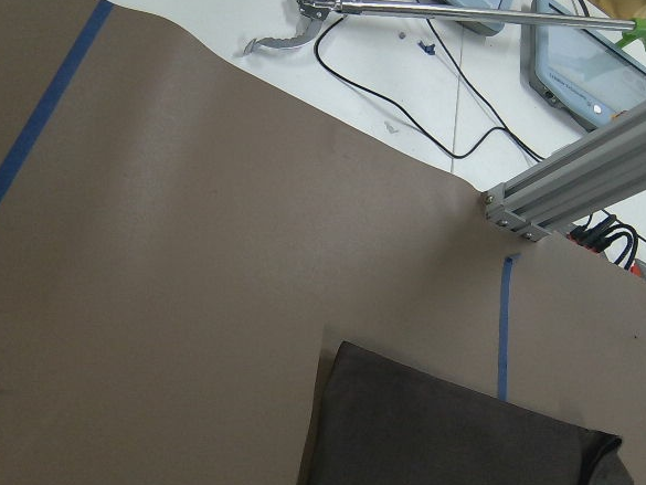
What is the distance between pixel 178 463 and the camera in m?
0.298

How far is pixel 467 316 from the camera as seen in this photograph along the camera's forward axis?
0.443 metres

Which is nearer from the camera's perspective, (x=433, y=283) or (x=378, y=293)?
(x=378, y=293)

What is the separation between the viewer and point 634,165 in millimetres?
390

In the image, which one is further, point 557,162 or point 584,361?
point 584,361

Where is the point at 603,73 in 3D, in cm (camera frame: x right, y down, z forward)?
(49.0, -29.5, 89.5)

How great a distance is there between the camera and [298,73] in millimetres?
594

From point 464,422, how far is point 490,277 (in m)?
0.137

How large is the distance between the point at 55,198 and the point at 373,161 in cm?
25.4

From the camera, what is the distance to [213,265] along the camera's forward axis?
351 mm

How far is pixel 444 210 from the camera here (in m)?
0.474

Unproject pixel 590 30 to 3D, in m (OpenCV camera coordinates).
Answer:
(0.480, -0.381, 0.920)

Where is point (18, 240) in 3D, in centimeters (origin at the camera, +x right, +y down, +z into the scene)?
(-17.8, -0.1, 30.0)

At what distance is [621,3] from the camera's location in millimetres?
1092

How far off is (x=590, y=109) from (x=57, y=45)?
767 millimetres

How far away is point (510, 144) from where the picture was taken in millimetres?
736

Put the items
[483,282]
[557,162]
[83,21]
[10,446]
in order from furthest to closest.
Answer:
1. [483,282]
2. [557,162]
3. [83,21]
4. [10,446]

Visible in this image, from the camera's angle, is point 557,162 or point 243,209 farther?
point 557,162

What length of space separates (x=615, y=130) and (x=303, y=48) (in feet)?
1.191

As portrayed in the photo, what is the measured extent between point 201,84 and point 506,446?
1.230ft

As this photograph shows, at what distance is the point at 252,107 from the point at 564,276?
0.353 m

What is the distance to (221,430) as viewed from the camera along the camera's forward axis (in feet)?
1.035

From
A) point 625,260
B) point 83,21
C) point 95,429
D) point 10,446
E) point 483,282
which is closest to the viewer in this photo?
point 10,446
